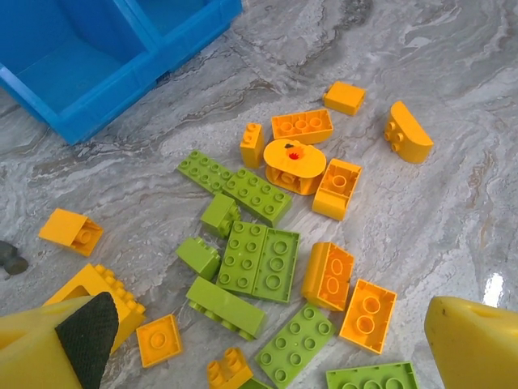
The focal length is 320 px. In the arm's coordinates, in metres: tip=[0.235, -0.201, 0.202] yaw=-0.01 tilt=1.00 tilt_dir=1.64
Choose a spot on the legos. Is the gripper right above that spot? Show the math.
Legos: pixel (261, 258)
Going straight down, the gripper lands at: (295, 361)
Offset right in the image ≈ -0.027 m
Offset up in the image ≈ 0.082 m
Image right, in the arm's axes = (cos(yaw), sin(yaw)) = (cos(-0.01), sin(-0.01)) = (1.000, -0.010)
Image up, in the arm's axes = (-sin(yaw), cos(yaw)) = (0.010, 1.000)
Move = offset right * image right + offset up * image up = -0.027 * (1.000, -0.010) + 0.082 * (0.010, 1.000) = (-0.026, 0.082) m
Goal = tip + move = (0.235, -0.201) + (-0.026, 0.082) = (0.209, -0.119) m
Length of the move = sqrt((-0.026)^2 + 0.082^2) = 0.086 m
Lined up (within 0.02 m)? 0.086 >= 0.02, so no
